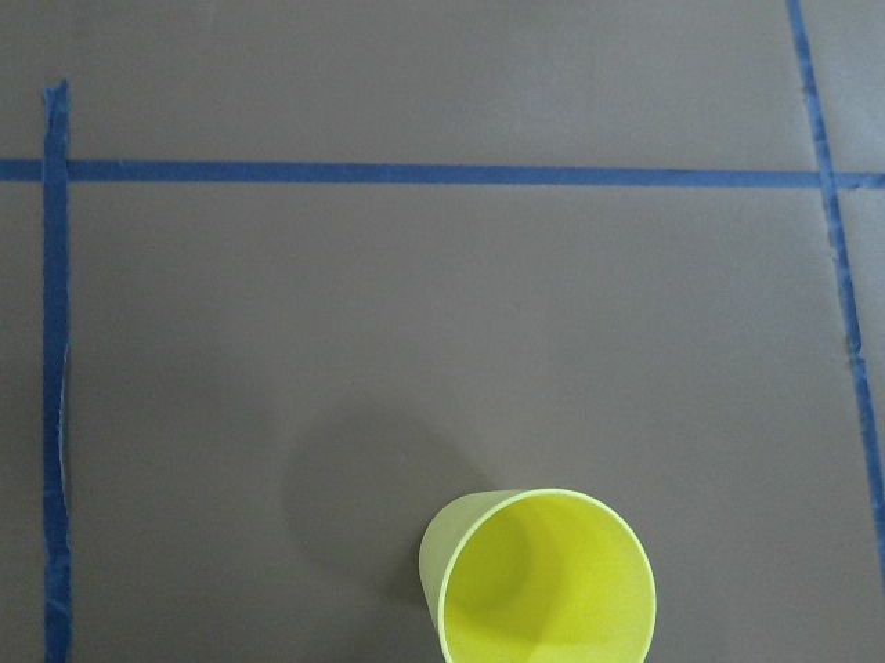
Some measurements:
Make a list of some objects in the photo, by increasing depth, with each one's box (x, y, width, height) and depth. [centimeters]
1. blue tape: [0, 159, 43, 23]; 26.6 cm
2. blue tape: [41, 83, 31, 580]; 26.9 cm
3. blue tape: [71, 160, 746, 29]; 27.2 cm
4. yellow cup: [419, 489, 236, 174]; 27.2 cm

